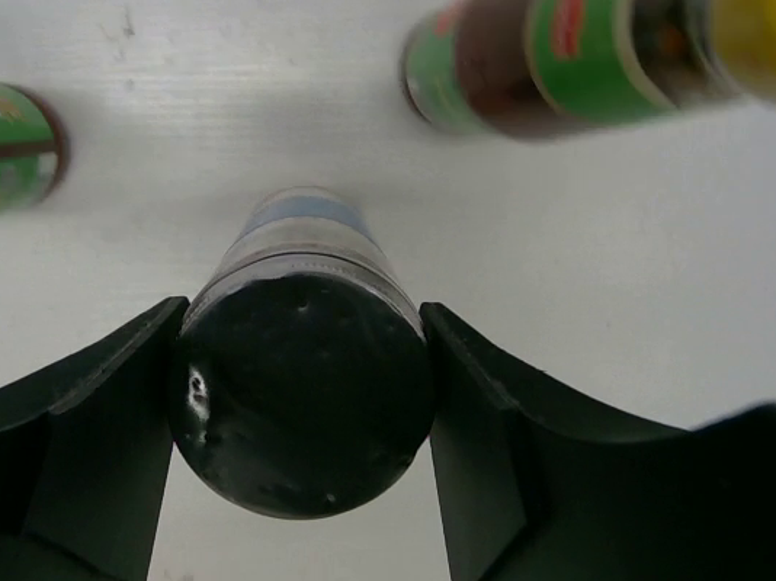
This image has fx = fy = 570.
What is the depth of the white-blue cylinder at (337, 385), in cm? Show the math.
Actual span ≈ 5.4 cm
Edges: (201, 293), (421, 442)
Span in pixels = √((421 − 201)² + (442 − 293)²) = 266 px
Depth = focal length × actual span ÷ span in pixels = 570 × 5.4 ÷ 266 = 11.6 cm
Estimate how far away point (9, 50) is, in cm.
23.3
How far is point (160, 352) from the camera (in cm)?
11.8
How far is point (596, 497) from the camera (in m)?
0.05
